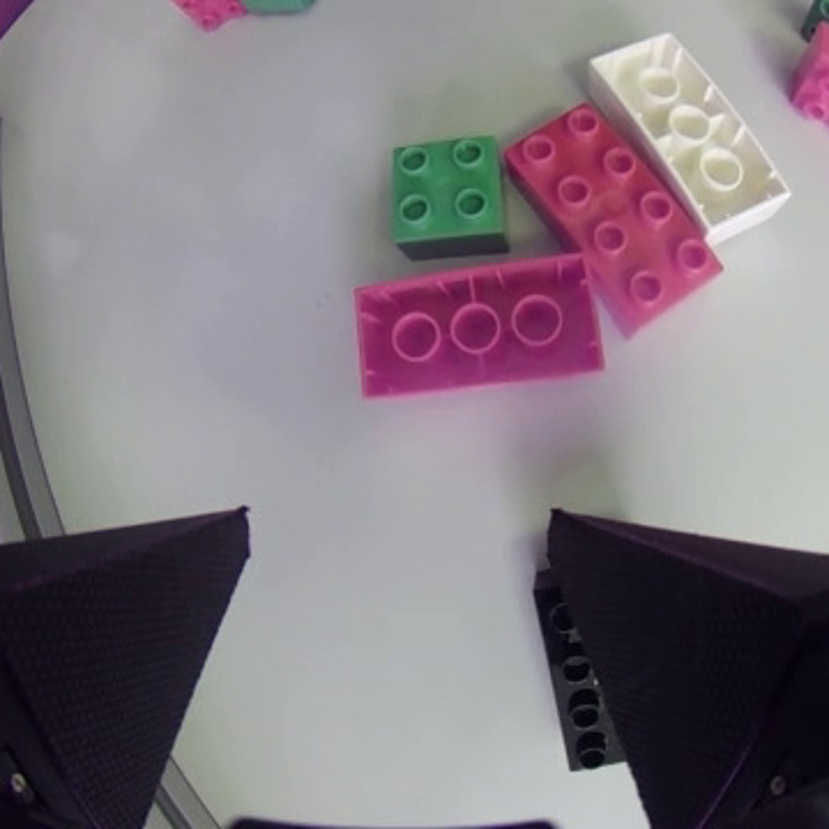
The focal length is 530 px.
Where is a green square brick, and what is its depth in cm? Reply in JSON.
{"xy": [450, 189], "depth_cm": 14.0}
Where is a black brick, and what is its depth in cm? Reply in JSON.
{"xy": [576, 678], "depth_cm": 12.1}
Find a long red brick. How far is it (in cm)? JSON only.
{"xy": [475, 328], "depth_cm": 13.6}
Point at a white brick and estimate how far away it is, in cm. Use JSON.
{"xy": [689, 134], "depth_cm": 12.0}
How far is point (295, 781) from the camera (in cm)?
16.3
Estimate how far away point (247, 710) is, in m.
0.170
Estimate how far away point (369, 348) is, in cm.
14.2
